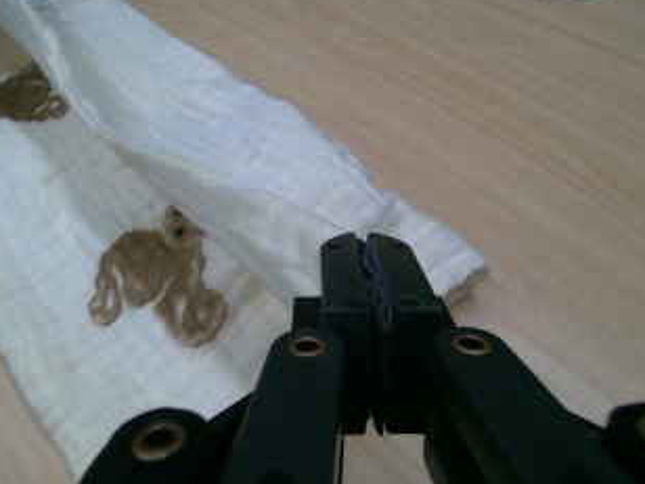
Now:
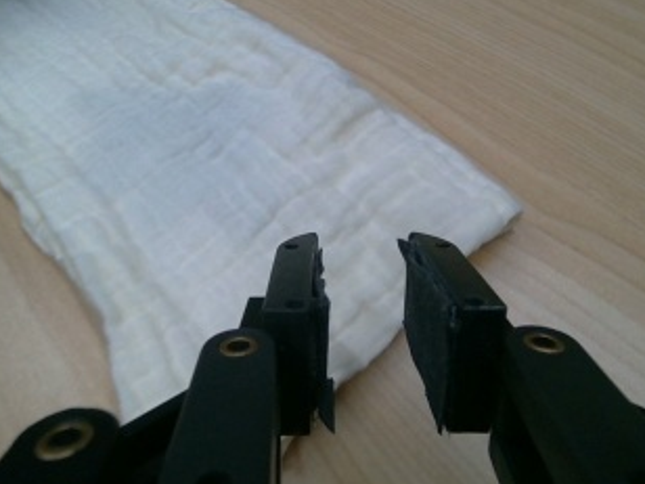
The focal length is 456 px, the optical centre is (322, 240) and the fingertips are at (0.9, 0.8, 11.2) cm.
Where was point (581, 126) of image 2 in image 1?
[500, 221]
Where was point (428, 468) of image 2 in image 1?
out of view
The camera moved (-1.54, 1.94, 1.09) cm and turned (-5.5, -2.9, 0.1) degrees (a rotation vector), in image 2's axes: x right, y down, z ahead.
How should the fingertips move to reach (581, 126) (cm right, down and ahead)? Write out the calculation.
In image 1: (500, 221)
Lens distortion: small
With the camera's turn undone = (500, 221) rotated by (5.5, 2.9, -0.1) degrees = (529, 176)
Parallax in x = 529 − 581 = -52 px
Pixels from centre = 529 − 322 = 207 px
Depth = (focal length × move right − pixels from centre × move ahead) ÷ parallax = (456 × (-1.54) − 207 × 1.09) ÷ (-52) = (-702.24 − 225.63) ÷ (-52) = -927.87 ÷ (-52) = 17.8 cm
Right of the camera = (x − centre x) × depth ÷ focal length = (581 − 322) × 17.8 ÷ 456 = 10.1 cm
Down from the camera = (y − centre y) × depth ÷ focal length = (126 − 240) × 17.8 ÷ 456 = -4.5 cm
Offset = (right, down, depth) − fingertips = (10.1, -4.5, 17.8) − (0.9, 0.8, 11.2) = (9.2, -5.3, 6.6) cm
If I closed now, would that point be between the fingertips? no
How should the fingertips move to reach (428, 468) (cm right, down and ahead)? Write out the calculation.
In image 1: out of view, so can't triangulate
Depth ≈ 12.6 cm
Right of the camera = (x − centre x) × depth ÷ focal length = (428 − 322) × 12.6 ÷ 456 = 2.9 cm
Down from the camera = (y − centre y) × depth ÷ focal length = (468 − 240) × 12.6 ÷ 456 = 6.3 cm
Offset = (right, down, depth) − fingertips = (2.9, 6.3, 12.6) − (0.9, 0.8, 11.2) = (2.0, 5.5, 1.4) cm
If I closed now, would that point be between the fingertips? no
